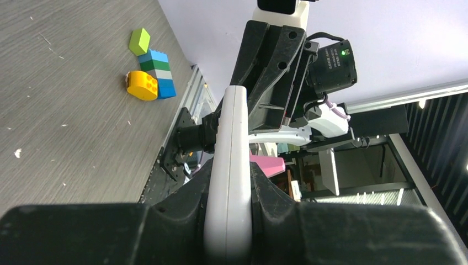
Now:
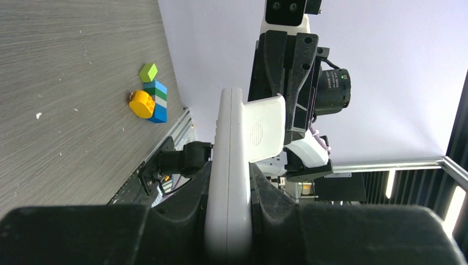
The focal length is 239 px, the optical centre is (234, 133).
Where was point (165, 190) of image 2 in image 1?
[192, 169]
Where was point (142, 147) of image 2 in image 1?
[156, 133]
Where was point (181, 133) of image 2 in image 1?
[196, 98]
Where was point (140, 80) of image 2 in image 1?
[132, 54]
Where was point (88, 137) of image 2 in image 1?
[90, 150]
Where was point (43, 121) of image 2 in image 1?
[28, 157]
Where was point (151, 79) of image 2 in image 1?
[145, 50]
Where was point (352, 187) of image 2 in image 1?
[393, 120]
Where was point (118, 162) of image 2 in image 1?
[134, 161]
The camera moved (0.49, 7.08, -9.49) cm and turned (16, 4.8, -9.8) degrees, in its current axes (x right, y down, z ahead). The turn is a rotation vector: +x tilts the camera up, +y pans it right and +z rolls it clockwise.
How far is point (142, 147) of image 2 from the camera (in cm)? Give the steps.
In image 1: (156, 133)
Lens distortion: small
Without the rotation = (156, 133) rotated by (-16, -4.8, 9.8) degrees = (125, 186)
Disparity in y = 186 - 147 = 39 px
Pixels from centre = 186 - 133 = 53 px
Depth = (focal length * move down - pixels from centre * move ahead) / disparity = (239 * 7.08 - 53 * (-9.49)) / 39 = (1692.12 - (-502.97)) / 39 = 2195.09 / 39 = 56.3 cm
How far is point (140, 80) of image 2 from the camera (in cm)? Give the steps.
In image 1: (132, 54)
Lens distortion: small
Without the rotation = (132, 54) rotated by (-16, -4.8, 9.8) degrees = (124, 104)
Disparity in y = 104 - 80 = 24 px
Pixels from centre = 104 - 133 = -29 px
Depth = (focal length * move down - pixels from centre * move ahead) / disparity = (239 * 7.08 - (-29) * (-9.49)) / 24 = (1692.12 - 275.21) / 24 = 1416.91 / 24 = 59.0 cm
